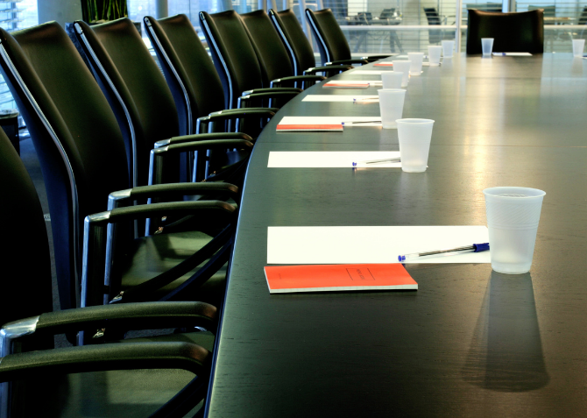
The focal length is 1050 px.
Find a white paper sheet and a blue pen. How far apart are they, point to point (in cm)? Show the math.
White paper sheet: at (371, 244), depth ~ 138.7 cm
Blue pen: at (446, 251), depth ~ 134.4 cm
Difference across the image ~ 9.4 cm
Depth difference = 138.7 - 134.4 = 4.3 cm
Total distance = sqrt(difference across the image**2 + depth difference**2) = sqrt(9.4**2 + 4.3**2) = 10.3 cm
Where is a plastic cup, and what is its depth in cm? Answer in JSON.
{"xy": [512, 227], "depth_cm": 125.1}
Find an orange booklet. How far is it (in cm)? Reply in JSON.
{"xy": [338, 279], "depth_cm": 125.1}
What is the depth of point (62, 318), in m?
1.304
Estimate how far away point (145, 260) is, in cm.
205.9
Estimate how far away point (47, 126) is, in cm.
178.9
